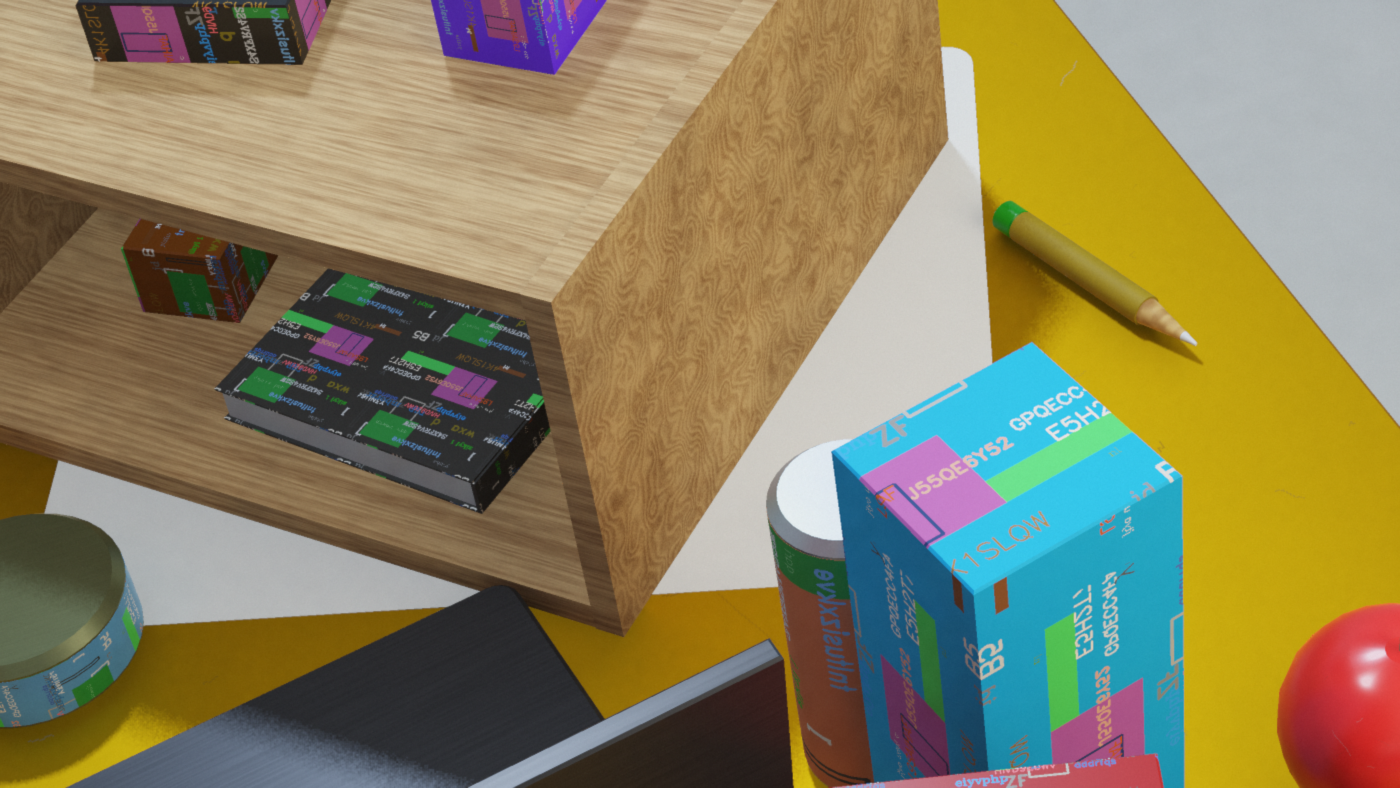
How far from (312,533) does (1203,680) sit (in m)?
0.351

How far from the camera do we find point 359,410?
1125mm

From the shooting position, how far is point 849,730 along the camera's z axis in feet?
3.161

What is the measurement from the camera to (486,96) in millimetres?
1029

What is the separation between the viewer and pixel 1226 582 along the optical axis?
3.429 ft

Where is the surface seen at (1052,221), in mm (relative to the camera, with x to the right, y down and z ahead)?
(149, -73, 1199)

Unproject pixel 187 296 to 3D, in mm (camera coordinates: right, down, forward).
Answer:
(-216, -41, 1194)

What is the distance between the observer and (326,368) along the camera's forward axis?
45.06 inches

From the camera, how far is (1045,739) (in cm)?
85.9

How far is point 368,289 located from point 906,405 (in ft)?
0.752

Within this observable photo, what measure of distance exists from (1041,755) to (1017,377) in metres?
0.115

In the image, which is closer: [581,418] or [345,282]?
[581,418]

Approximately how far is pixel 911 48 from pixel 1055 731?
1.326ft

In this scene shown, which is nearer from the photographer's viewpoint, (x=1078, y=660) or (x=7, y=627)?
(x=1078, y=660)

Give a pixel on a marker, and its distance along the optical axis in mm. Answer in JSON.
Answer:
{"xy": [1086, 270], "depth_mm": 1157}

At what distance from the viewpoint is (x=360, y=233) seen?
0.982m

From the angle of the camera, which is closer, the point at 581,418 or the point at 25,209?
the point at 581,418

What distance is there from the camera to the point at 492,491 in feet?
3.615
